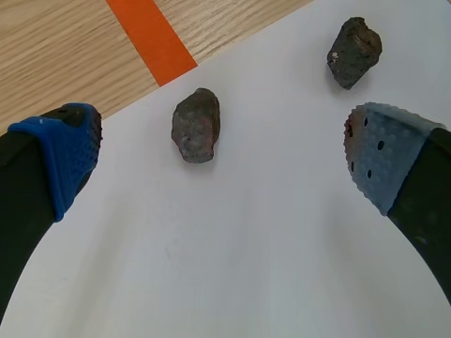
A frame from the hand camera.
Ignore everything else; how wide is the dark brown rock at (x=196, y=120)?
2 centimetres.
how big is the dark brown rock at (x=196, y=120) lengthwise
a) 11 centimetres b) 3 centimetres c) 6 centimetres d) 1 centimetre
b)
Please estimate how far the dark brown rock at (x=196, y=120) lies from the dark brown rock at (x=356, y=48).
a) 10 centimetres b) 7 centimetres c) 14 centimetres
b)
